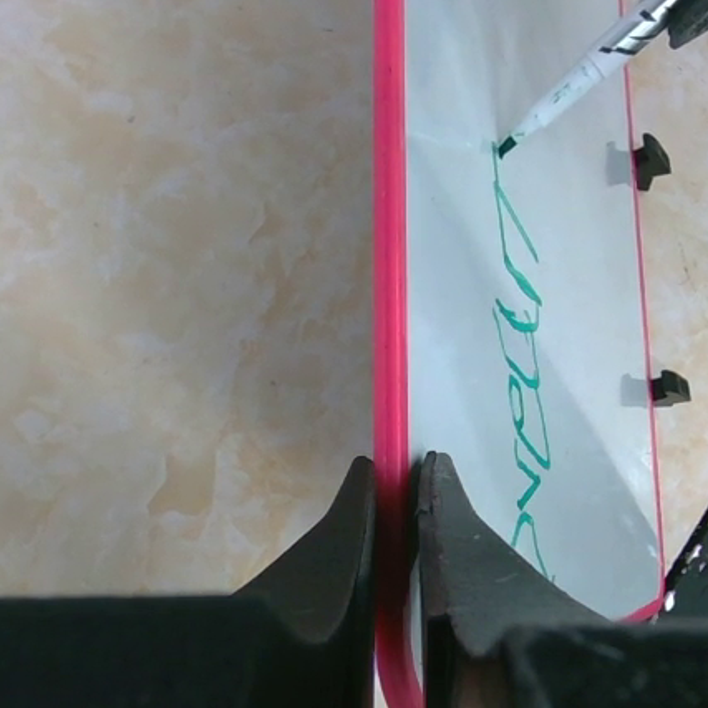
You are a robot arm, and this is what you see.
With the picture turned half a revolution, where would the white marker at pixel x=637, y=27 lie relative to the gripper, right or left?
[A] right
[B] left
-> B
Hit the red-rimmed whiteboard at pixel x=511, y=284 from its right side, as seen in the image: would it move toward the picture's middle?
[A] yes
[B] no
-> A
